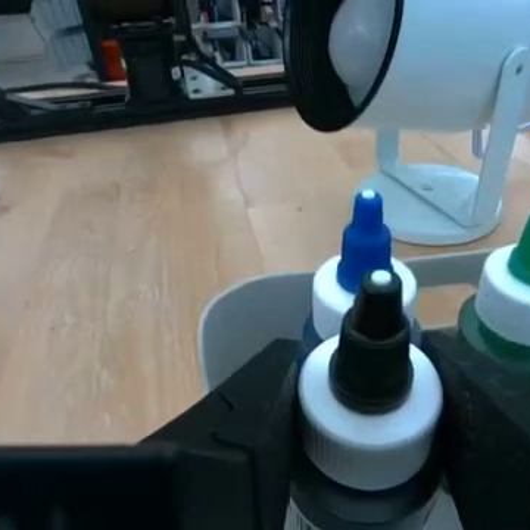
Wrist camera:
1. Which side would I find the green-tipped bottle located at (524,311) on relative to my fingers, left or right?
right
